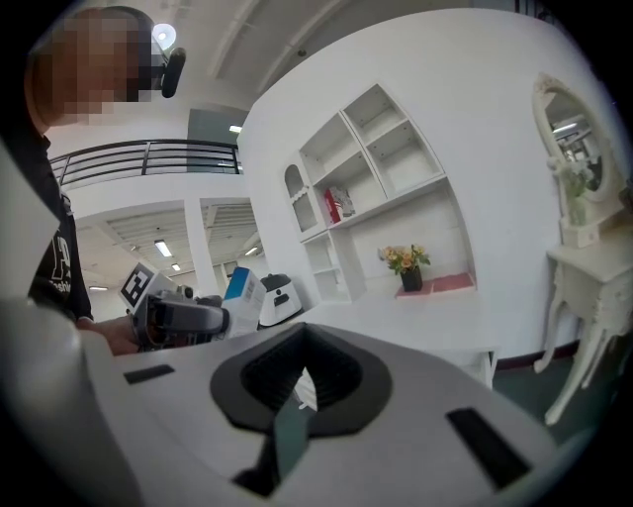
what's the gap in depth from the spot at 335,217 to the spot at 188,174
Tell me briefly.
0.635 metres farther.
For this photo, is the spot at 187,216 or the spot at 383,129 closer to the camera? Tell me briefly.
the spot at 383,129
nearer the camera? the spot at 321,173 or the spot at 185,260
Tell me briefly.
The spot at 321,173, I think.
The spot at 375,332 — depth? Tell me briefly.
Roughly 0.537 metres from the viewpoint.
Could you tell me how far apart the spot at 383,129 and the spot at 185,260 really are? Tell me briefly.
6.360 metres
